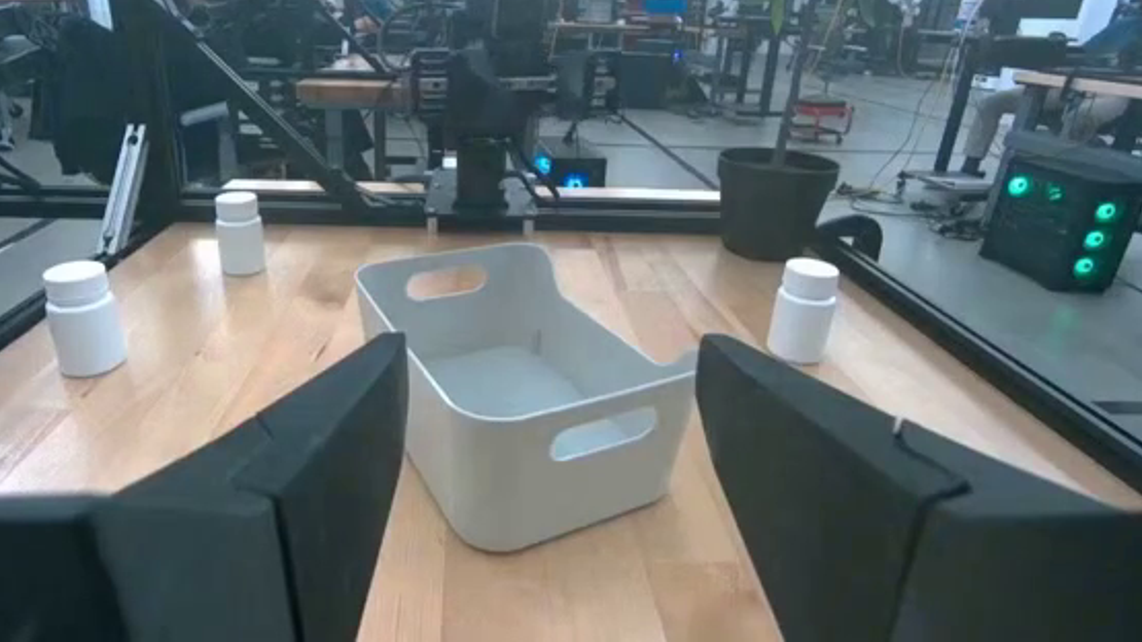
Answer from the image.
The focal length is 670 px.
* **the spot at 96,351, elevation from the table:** 17 millimetres
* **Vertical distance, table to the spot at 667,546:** 0 millimetres
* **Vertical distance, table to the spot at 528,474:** 44 millimetres
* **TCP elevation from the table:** 186 millimetres
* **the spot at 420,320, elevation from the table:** 39 millimetres
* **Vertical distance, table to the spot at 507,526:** 16 millimetres
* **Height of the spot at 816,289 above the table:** 59 millimetres
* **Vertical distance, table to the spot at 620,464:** 33 millimetres
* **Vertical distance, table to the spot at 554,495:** 27 millimetres
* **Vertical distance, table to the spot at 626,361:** 52 millimetres
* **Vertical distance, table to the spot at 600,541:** 0 millimetres
